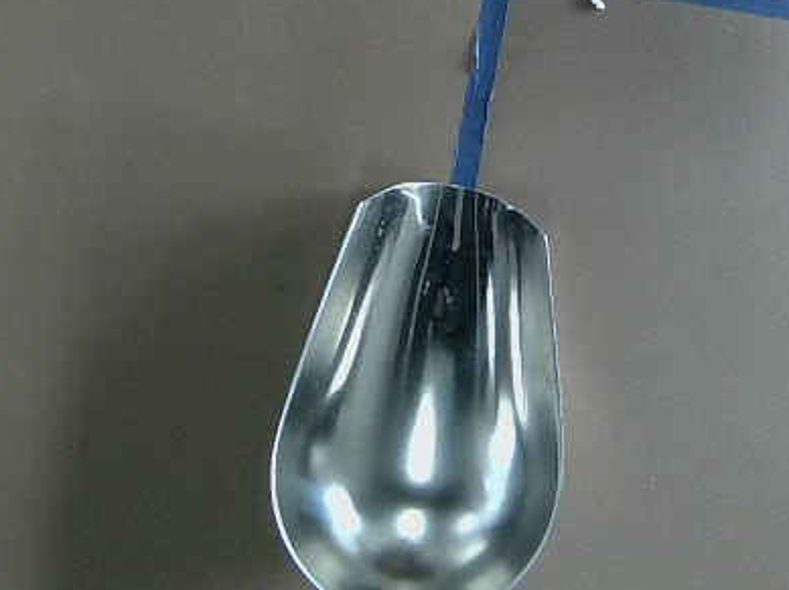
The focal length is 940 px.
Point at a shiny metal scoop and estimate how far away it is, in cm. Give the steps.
Position in the image: (418, 434)
Edge pixels: (282, 416), (558, 416)
Size in the image = 558 - 282 = 276 px
Actual size ~ 9.7 cm
Depth = focal length * actual size / size in the image = 940 * 9.7 / 276 = 33.0 cm
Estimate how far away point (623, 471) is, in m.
0.354
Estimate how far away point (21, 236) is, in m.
0.354
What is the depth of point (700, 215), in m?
0.356
